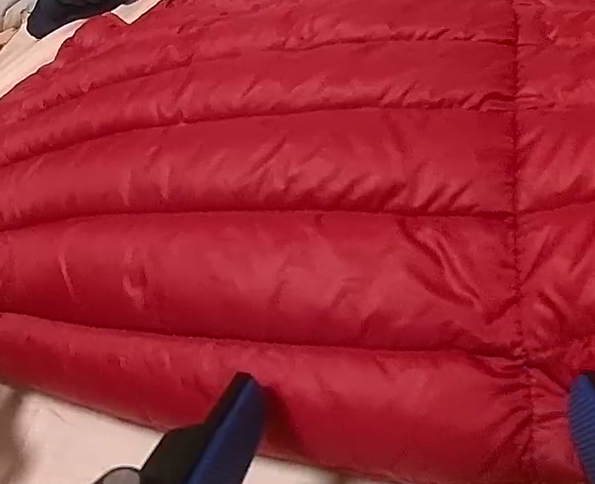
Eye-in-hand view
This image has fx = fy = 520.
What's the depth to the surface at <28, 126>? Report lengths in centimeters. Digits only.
23.2

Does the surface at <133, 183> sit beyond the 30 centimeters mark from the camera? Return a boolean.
false

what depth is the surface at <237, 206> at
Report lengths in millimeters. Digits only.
146

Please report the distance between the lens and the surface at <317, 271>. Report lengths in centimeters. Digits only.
12.6

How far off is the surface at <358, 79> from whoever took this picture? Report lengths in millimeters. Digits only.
155

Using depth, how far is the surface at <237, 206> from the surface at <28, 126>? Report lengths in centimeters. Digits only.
15.5

